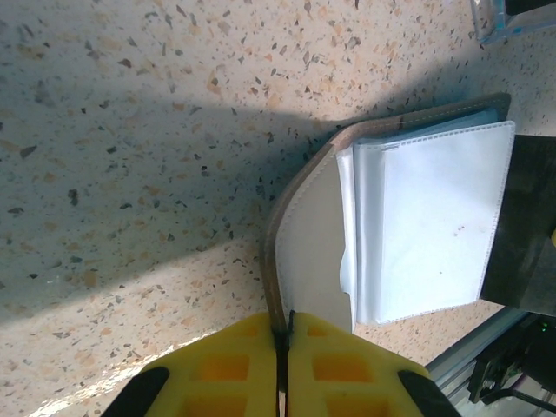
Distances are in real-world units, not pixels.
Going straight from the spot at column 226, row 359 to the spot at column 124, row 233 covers 4.8 cm.
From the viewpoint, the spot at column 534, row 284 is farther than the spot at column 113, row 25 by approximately 7.4 cm.
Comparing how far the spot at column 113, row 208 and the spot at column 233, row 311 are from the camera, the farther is the spot at column 233, row 311.
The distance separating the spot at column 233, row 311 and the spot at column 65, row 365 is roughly 5.5 cm.
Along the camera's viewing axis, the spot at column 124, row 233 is 9.6 cm out.
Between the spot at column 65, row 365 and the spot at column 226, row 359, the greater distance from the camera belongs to the spot at column 65, row 365.
